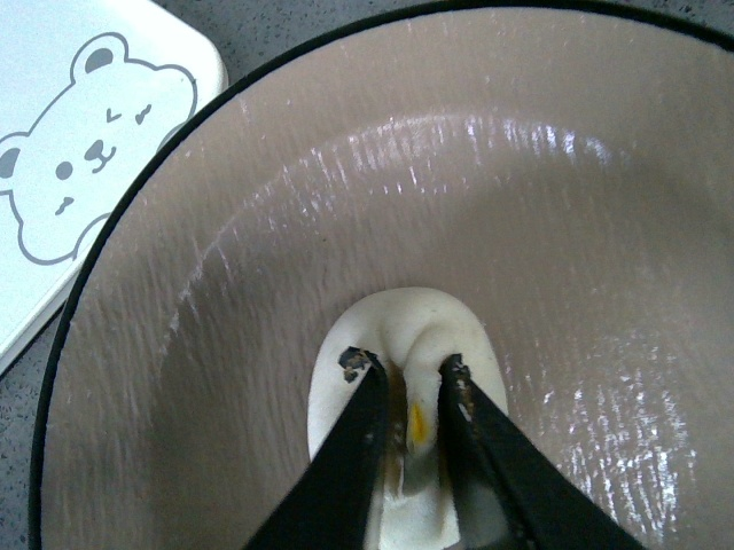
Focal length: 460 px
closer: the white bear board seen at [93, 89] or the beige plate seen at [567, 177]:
beige plate
